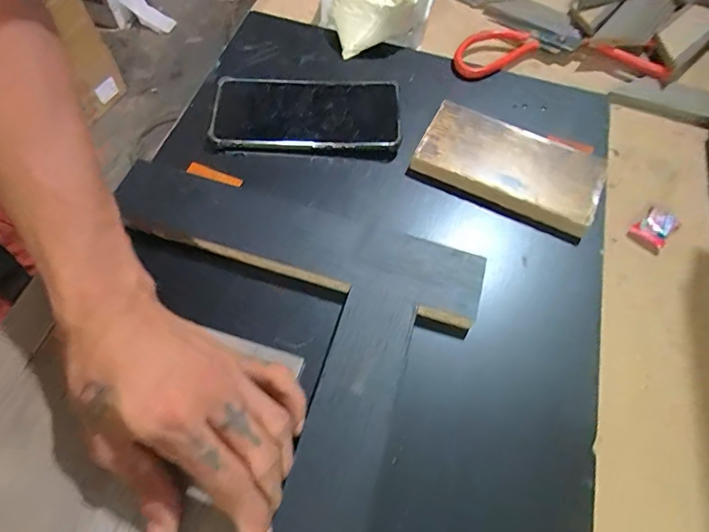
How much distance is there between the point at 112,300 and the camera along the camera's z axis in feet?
0.853

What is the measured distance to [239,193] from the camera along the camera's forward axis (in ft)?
1.203

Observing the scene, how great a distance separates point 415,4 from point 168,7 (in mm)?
1719

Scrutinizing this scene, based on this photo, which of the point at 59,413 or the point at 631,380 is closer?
the point at 59,413

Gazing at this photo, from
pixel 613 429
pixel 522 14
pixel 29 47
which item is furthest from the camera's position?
pixel 522 14

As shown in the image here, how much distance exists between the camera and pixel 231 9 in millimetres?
1745

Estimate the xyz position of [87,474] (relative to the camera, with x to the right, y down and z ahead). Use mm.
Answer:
(-150, 117, 259)

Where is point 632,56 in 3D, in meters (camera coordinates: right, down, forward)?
(0.275, -0.207, 0.458)

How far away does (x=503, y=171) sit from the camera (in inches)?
15.22

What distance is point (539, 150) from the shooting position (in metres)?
0.392

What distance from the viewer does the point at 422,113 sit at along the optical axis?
0.433m

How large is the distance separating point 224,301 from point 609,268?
1.003 ft

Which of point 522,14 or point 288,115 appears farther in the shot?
point 522,14

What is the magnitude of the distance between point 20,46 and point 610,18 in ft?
1.728

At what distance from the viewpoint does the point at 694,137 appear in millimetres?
432

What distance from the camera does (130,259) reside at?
0.921ft

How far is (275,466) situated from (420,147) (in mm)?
271

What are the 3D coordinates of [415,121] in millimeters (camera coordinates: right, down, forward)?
(56, -134, 429)

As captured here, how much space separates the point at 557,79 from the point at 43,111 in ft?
1.459

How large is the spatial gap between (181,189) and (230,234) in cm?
5.5

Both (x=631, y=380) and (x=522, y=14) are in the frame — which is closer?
(x=631, y=380)

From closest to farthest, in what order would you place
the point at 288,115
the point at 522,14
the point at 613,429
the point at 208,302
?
the point at 613,429 → the point at 208,302 → the point at 288,115 → the point at 522,14

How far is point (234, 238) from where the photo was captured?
14.33 inches
